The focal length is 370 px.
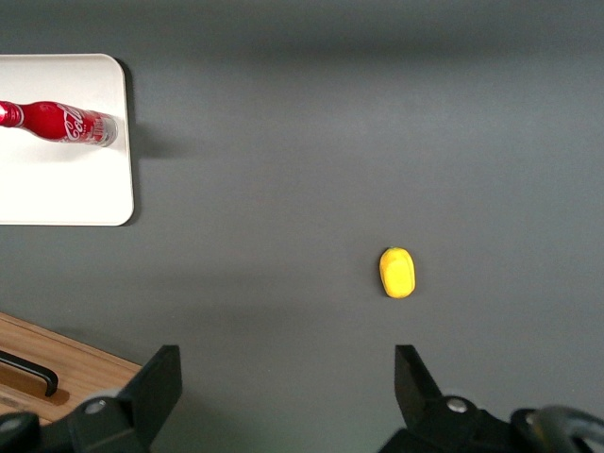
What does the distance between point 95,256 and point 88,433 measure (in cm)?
60.3

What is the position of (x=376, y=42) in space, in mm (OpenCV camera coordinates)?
(102, -271, 532)

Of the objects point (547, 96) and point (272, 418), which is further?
point (272, 418)

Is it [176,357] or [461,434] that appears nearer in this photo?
[461,434]

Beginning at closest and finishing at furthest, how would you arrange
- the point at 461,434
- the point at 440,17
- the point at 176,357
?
the point at 461,434
the point at 176,357
the point at 440,17

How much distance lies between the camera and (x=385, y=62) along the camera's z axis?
53.5 centimetres

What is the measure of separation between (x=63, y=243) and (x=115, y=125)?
0.218m

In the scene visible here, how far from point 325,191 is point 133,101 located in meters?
0.329

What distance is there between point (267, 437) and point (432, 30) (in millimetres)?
719

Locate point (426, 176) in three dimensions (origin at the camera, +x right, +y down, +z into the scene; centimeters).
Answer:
(18.4, -7.8, 55.9)

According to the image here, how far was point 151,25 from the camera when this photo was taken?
0.543 m

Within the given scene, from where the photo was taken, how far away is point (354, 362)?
614 millimetres

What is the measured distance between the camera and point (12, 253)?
0.612 m

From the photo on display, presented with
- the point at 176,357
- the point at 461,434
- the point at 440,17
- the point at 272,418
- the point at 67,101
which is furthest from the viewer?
the point at 272,418

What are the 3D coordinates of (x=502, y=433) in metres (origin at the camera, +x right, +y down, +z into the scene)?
(0.050, 0.053, 0.092)

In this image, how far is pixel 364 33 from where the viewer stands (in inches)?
20.87

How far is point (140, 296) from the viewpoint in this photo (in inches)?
24.13

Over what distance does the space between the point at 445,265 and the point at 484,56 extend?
31.9 centimetres

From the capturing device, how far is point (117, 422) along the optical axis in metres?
0.088

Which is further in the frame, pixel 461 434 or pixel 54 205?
pixel 54 205

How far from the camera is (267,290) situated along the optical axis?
600 mm

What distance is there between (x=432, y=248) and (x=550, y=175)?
20.8cm

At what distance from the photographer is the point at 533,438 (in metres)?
0.084
